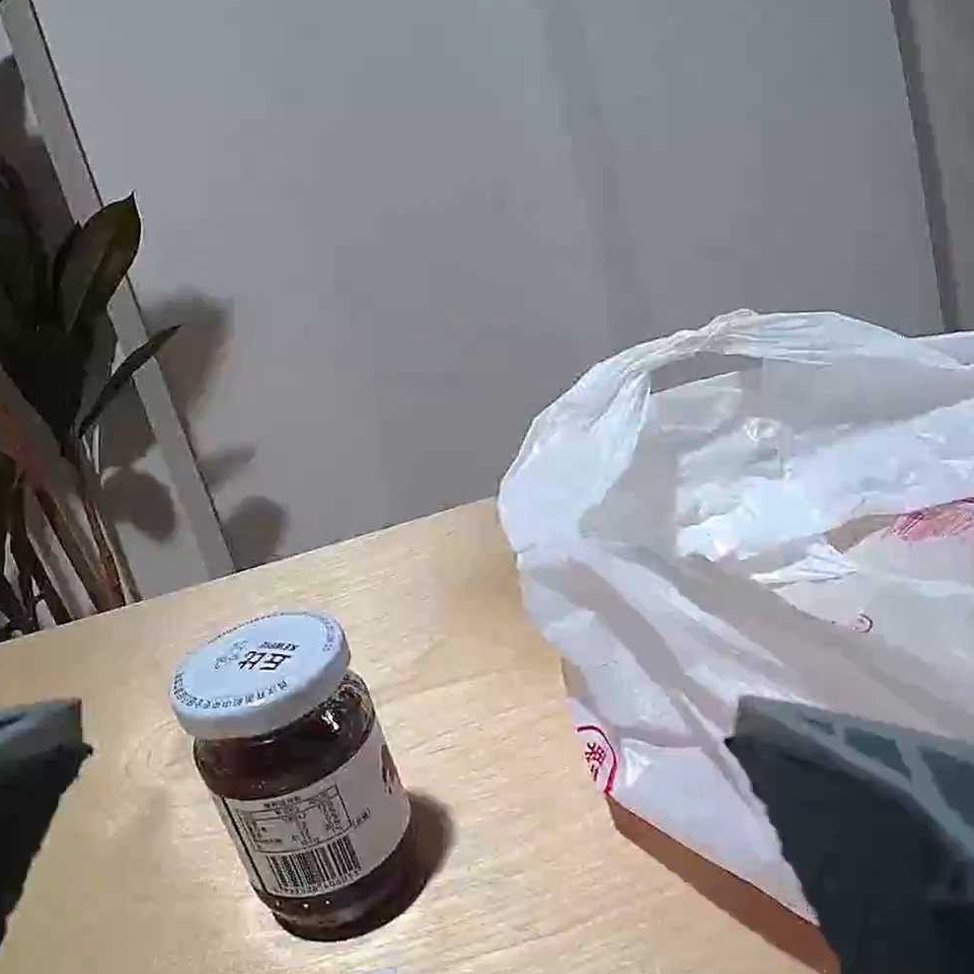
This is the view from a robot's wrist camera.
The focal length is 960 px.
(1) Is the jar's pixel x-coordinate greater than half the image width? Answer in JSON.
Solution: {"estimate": "no"}
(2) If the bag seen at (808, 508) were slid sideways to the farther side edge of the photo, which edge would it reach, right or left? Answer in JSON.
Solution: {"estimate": "left"}
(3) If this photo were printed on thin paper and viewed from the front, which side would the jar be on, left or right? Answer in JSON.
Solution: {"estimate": "left"}
